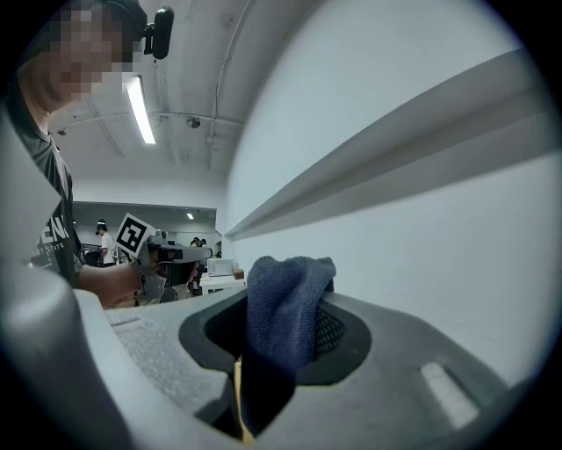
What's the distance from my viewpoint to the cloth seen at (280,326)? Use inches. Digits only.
3.1
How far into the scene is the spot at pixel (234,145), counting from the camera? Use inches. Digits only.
80.7
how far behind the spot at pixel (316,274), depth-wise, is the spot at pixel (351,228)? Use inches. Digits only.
13.9
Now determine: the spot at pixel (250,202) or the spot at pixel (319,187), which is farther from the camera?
spot at pixel (250,202)
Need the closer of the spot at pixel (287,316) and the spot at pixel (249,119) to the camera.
spot at pixel (287,316)
